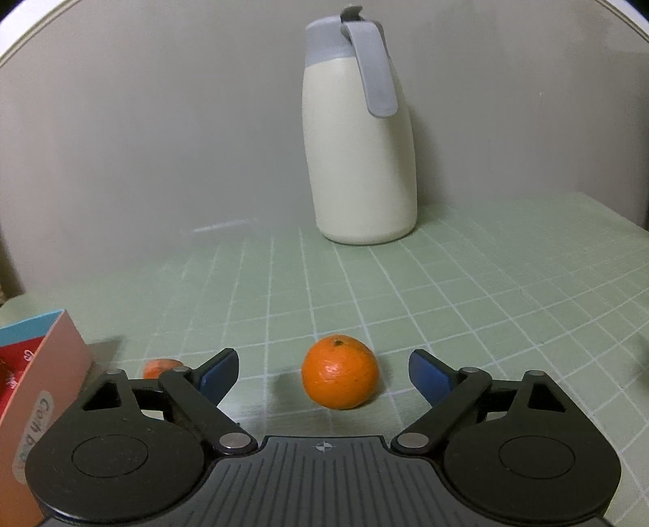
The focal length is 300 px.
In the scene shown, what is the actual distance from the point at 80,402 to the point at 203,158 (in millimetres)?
414

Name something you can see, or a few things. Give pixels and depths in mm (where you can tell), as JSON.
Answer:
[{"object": "cream thermos jug", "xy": [360, 161], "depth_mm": 294}, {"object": "red box", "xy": [36, 384]}, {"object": "mandarin", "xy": [339, 372], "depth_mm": 150}]

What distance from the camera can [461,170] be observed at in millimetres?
438

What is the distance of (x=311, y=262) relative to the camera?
1.082 feet

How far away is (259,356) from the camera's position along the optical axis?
0.212m

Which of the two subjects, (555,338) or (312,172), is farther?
(312,172)

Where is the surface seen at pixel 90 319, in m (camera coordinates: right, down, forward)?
(-0.286, 0.048, 0.287)

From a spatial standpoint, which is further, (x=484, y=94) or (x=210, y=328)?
(x=484, y=94)

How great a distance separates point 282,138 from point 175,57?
22.1 cm

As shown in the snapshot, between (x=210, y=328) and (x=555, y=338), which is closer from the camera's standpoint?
(x=555, y=338)

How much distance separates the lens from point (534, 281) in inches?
9.28

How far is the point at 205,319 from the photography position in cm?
26.1

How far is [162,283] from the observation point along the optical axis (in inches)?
13.38

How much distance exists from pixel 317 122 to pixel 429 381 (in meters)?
0.277

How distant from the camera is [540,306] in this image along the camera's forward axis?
20.6 cm

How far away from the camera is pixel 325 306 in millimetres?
255

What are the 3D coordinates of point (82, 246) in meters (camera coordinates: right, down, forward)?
(-0.456, -0.064, 0.435)

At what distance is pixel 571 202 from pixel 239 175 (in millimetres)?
583
